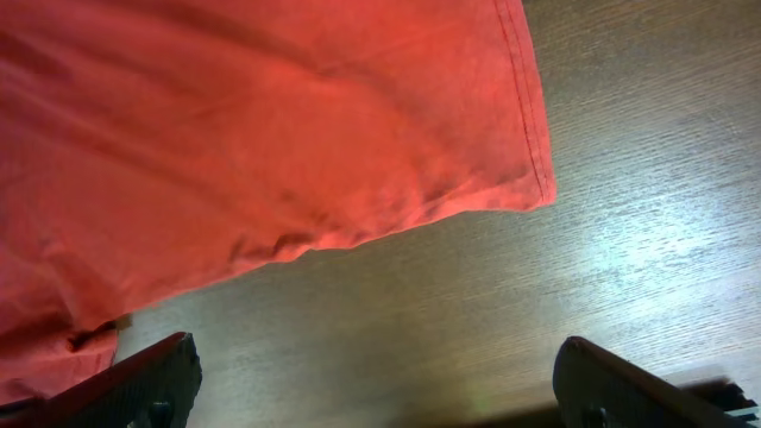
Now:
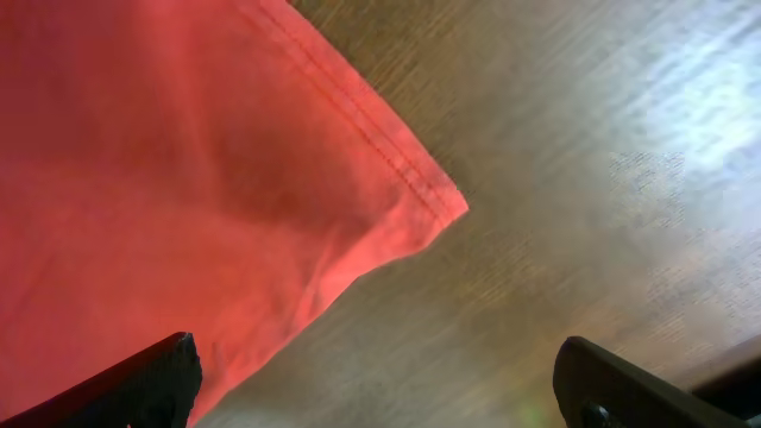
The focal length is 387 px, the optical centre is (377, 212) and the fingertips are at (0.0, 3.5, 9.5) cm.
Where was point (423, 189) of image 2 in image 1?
[541, 176]
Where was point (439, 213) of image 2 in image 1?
[544, 194]
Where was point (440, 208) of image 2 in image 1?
[545, 192]
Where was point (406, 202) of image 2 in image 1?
[529, 178]
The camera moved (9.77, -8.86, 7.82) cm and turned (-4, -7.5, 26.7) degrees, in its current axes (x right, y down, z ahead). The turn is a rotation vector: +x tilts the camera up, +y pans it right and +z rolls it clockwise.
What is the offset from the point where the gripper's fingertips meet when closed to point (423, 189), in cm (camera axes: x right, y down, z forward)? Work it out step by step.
Match in image 1: (541, 176)
Lens distortion: small
Corrected for the turn = (541, 176) rotated by (4, 7.5, -26.7) degrees = (562, 58)
Parallax in x = 562 - 423 = 139 px
Pixels from centre = 562 - 377 = 185 px
Depth = (focal length × move right - pixels from centre × move ahead) / parallax = (387 × 9.77 - 185 × 7.82) / 139 = (3780.99 - 1446.7) / 139 = 2334.29 / 139 = 16.8 cm
Right of the camera = (x - centre x) × depth / focal length = (423 - 377) × 16.8 / 387 = 2.0 cm
Down from the camera = (y - centre y) × depth / focal length = (189 - 212) × 16.8 / 387 = -1.0 cm
From the fingertips = (right, down, depth) - fingertips = (2.0, -1.0, 16.8) - (0.0, 3.5, 9.5) = (2.0, -4.5, 7.3) cm
Between the fingers? no
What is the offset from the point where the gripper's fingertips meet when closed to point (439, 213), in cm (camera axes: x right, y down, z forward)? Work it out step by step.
Match in image 1: (544, 194)
Lens distortion: small
Corrected for the turn = (544, 194) rotated by (4, 7.5, -26.7) degrees = (574, 74)
Parallax in y = 74 - 213 = -139 px
Pixels from centre = 74 - 212 = -138 px
Depth = (focal length × move down - pixels from centre × move ahead) / parallax = (387 × (-8.86) - (-138) × 7.82) / (-139) = (-3428.82 - (-1079.16)) / (-139) = -2349.66 / (-139) = 16.9 cm
Right of the camera = (x - centre x) × depth / focal length = (439 - 377) × 16.9 / 387 = 2.7 cm
Down from the camera = (y - centre y) × depth / focal length = (213 - 212) × 16.9 / 387 = 0.0 cm
From the fingertips = (right, down, depth) - fingertips = (2.7, 0.0, 16.9) - (0.0, 3.5, 9.5) = (2.7, -3.5, 7.4) cm
Between the fingers? no
